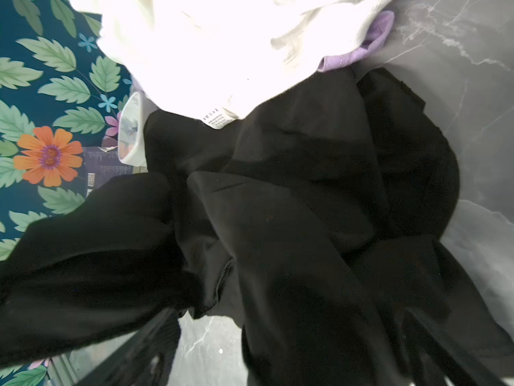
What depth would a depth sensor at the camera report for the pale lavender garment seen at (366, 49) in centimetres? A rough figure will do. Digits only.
17
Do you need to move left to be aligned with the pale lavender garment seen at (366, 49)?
No.
